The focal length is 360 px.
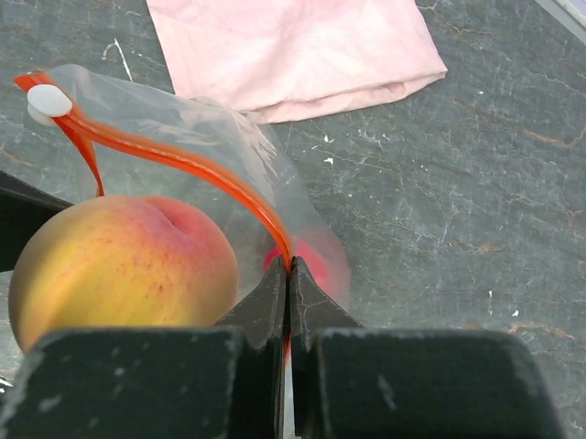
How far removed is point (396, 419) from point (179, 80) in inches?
15.45

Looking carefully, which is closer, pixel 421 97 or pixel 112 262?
pixel 112 262

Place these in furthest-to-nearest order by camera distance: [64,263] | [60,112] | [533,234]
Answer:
[533,234] > [60,112] > [64,263]

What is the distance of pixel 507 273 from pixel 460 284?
0.07 m

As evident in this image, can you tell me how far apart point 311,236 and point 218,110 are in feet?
0.55

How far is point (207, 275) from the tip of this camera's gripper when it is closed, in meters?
0.04

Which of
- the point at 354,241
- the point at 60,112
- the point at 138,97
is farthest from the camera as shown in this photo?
the point at 354,241

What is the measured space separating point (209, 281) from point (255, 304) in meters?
0.04

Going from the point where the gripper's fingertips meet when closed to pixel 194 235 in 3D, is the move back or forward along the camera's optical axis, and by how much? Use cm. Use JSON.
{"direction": "back", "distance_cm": 2.0}

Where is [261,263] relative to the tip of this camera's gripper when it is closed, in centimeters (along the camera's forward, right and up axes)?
(23.4, -3.2, -2.9)

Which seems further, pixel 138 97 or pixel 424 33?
pixel 424 33

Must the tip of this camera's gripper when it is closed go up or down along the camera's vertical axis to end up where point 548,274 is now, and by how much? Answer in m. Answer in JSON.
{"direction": "down", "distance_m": 0.055}

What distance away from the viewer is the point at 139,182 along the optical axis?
35.9cm

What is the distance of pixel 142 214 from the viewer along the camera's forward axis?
0.12 m

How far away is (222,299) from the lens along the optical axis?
0.428 feet

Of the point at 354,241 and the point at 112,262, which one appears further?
the point at 354,241

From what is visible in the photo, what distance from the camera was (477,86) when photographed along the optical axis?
0.45 m

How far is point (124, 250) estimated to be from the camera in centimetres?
11.0

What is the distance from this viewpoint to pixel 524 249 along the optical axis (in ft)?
1.52

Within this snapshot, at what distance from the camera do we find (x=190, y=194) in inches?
14.55

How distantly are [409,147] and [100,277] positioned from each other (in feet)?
1.29

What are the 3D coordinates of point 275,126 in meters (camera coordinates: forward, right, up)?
(0.391, -0.019, 0.103)

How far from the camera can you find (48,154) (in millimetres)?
341

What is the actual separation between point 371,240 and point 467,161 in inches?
6.47

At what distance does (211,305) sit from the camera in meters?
0.12

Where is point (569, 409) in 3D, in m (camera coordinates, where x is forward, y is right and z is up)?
(0.472, 0.368, -0.251)

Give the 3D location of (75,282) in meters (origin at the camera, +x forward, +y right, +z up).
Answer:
(0.105, -0.064, -0.018)
